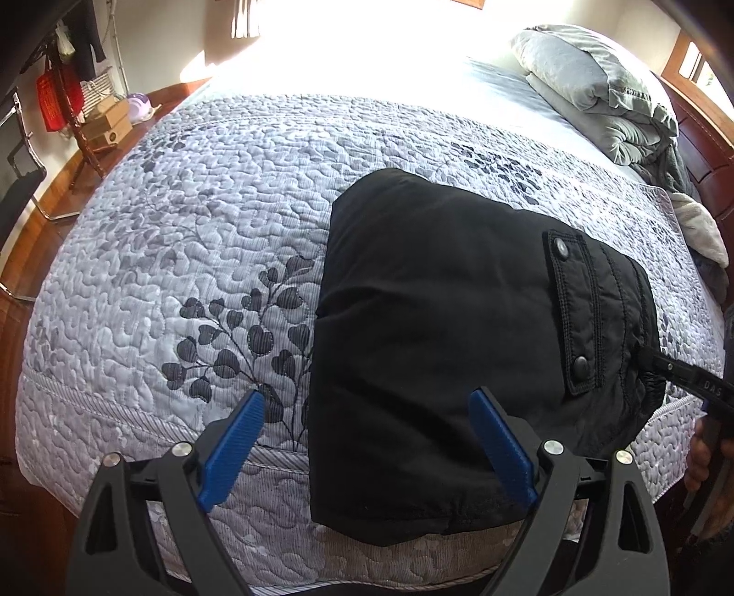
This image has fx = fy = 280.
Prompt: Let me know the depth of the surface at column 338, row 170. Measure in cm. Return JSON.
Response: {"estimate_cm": 31.6}

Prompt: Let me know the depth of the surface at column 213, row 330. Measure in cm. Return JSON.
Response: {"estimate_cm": 20.4}

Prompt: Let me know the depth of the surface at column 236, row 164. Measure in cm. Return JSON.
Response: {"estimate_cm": 30.8}

